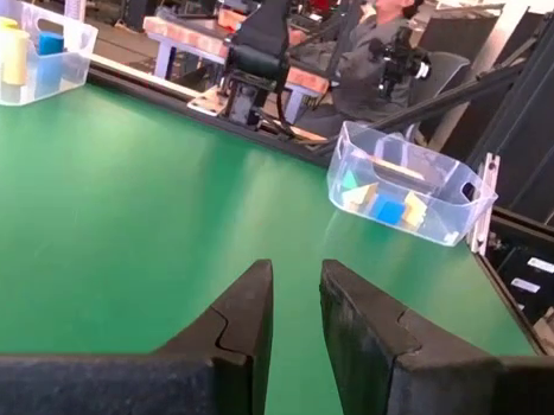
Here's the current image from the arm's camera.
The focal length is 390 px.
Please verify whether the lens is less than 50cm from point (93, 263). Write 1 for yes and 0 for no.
1
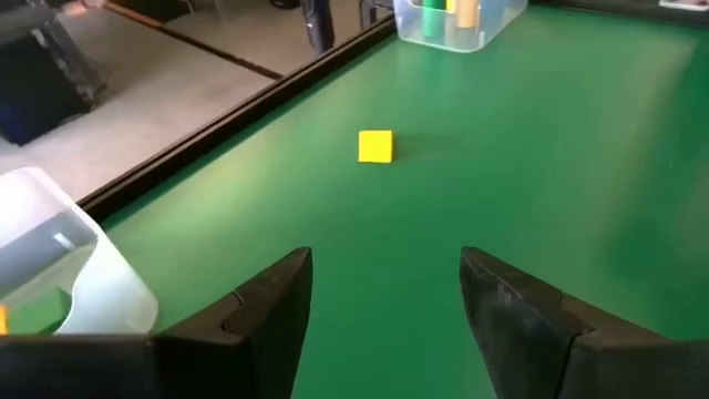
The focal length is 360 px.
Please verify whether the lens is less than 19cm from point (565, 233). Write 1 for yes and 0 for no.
0
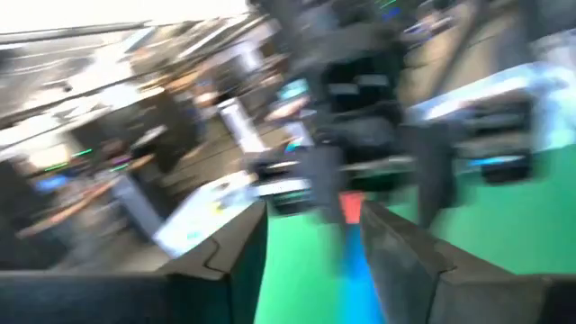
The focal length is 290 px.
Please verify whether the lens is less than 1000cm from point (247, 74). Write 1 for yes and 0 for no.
1
